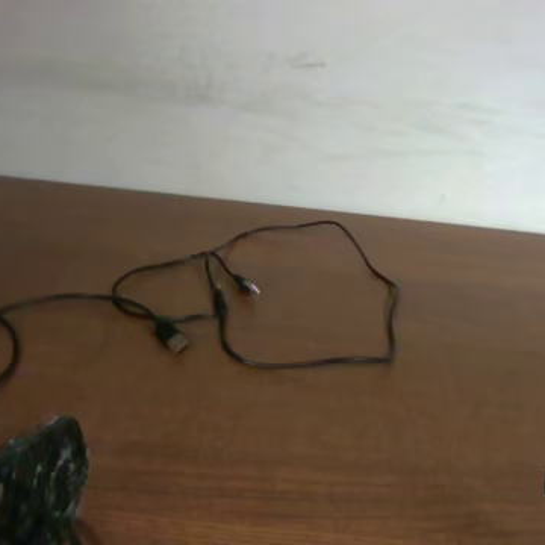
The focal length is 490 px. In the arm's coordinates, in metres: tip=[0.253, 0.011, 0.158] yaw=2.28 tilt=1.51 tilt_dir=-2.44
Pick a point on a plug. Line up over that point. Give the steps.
Plug: pixel (170, 335)
Spot straight below the gripper: below the picture
Gap right in the picture: about -0.111 m
Gap up in the picture: about 0.243 m
Picture right, in the arm's axes = (cos(yaw), sin(yaw)) = (cos(2.28), sin(2.28)) = (-0.651, 0.759)
Picture up, in the arm's axes = (-sin(yaw), cos(yaw)) = (-0.759, -0.651)
Move = gap right * picture right + gap up * picture up = -0.111 * (-0.651, 0.759) + 0.243 * (-0.759, -0.651) = (-0.112, -0.242) m
New position = tip + move = (0.253, 0.011) + (-0.112, -0.242) = (0.141, -0.231) m
Distance to move = sqrt((-0.112)^2 + (-0.242)^2) = 0.267 m
Already lined up (within 0.02 m)? 0.267 >= 0.02, so no
